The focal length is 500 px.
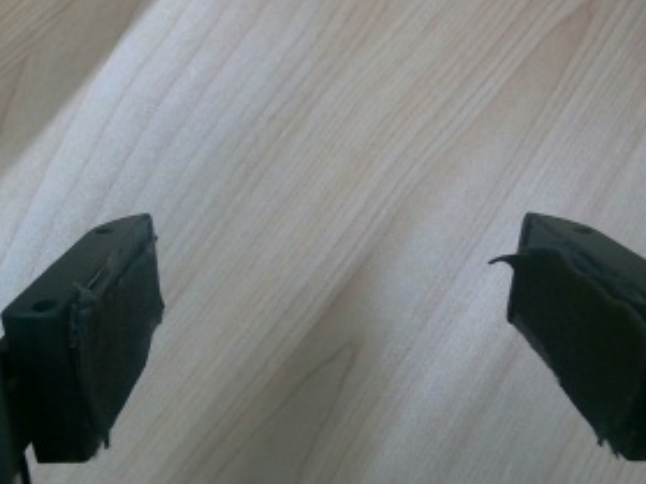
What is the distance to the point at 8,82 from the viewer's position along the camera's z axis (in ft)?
0.498

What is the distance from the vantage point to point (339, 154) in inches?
6.24

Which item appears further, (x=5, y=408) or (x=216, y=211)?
(x=216, y=211)

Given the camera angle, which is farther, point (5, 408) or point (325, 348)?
point (325, 348)

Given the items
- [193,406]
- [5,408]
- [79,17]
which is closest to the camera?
[5,408]

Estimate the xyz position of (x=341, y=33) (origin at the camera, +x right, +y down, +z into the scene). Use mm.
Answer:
(6, -69, 168)

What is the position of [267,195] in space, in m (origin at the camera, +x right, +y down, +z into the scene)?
(-0.017, -0.014, 0.153)

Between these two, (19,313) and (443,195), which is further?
(443,195)

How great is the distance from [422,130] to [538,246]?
75 millimetres

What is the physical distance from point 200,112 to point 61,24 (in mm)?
54

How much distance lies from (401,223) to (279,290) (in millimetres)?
43

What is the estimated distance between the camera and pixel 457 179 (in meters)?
0.161

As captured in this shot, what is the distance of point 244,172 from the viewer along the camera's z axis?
0.154 m

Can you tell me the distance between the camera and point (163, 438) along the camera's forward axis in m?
0.135

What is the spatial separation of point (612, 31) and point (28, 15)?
0.195m

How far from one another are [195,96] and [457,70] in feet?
0.281

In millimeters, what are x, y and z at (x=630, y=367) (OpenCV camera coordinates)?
(45, 18, 75)

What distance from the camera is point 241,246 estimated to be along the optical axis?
149 mm

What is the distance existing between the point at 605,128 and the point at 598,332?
0.114 m

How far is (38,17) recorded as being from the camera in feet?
0.516

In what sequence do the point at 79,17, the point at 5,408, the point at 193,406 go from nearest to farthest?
the point at 5,408, the point at 193,406, the point at 79,17

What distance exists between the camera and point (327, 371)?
0.473 ft

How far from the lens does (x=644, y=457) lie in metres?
0.077
